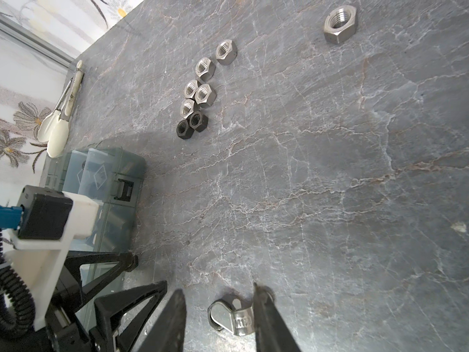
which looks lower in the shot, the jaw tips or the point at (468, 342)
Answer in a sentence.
The point at (468, 342) is lower in the shot.
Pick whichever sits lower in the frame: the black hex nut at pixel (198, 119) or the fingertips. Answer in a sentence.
The fingertips are lower in the frame.
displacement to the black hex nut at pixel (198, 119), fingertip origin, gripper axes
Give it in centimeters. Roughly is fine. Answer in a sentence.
The fingertips need to go 2 cm to the left, 3 cm up and 21 cm forward.
